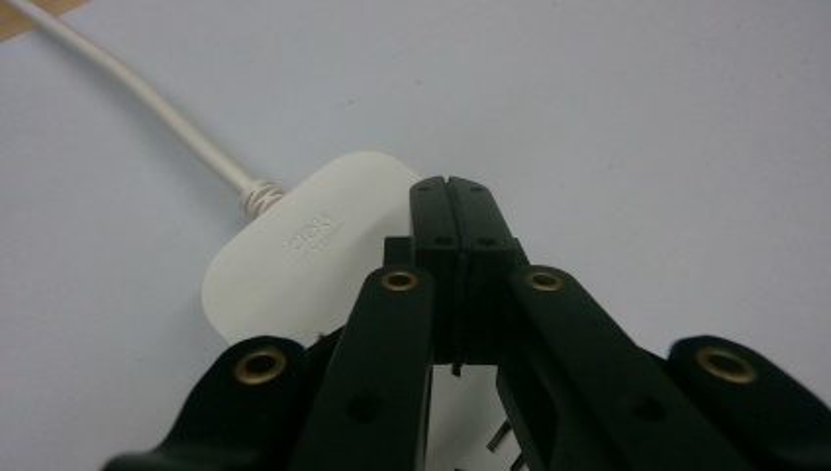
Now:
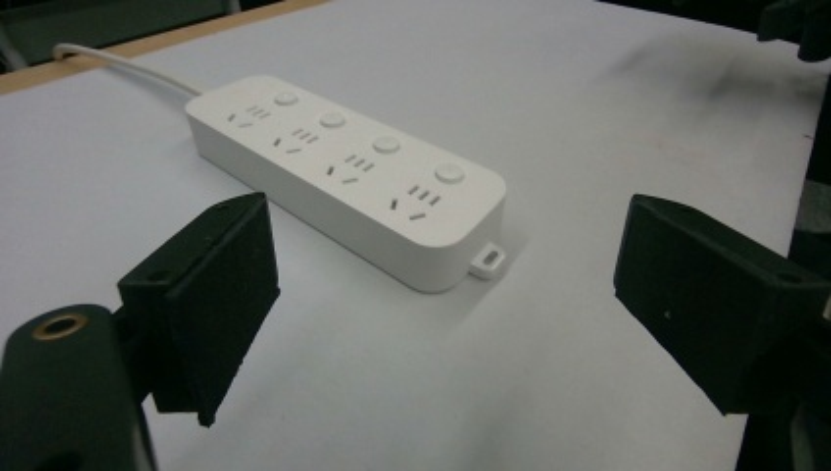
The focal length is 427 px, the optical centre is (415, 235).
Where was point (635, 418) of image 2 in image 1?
out of view
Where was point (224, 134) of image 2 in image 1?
hidden
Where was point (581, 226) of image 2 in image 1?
out of view
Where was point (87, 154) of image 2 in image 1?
[9, 313]
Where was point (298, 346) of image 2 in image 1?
out of view
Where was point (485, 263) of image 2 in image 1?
out of view
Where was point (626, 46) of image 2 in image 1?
out of view
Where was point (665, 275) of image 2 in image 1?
on the gripper
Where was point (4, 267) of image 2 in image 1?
out of view
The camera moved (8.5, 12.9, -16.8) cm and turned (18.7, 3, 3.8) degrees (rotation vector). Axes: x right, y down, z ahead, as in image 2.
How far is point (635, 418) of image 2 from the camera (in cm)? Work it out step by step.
Same point in image 1: out of view, so can't triangulate
Estimated depth ~ 16.4 cm
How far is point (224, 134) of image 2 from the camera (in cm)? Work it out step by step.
Same point in image 1: hidden, so can't triangulate
Estimated depth ~ 24.7 cm
